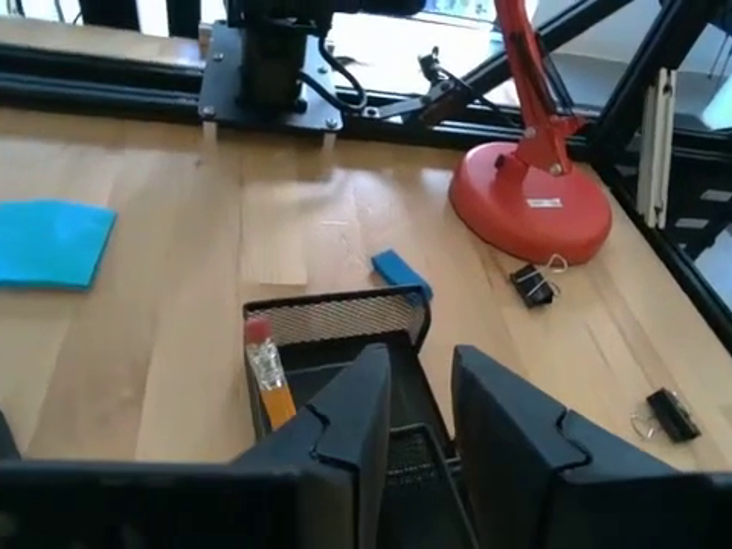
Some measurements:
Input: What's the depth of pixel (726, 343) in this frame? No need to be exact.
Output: around 39 cm
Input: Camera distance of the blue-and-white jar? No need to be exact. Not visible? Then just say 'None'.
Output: None
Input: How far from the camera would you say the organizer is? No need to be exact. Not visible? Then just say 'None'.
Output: around 29 cm
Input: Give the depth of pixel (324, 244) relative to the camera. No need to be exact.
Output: around 37 cm
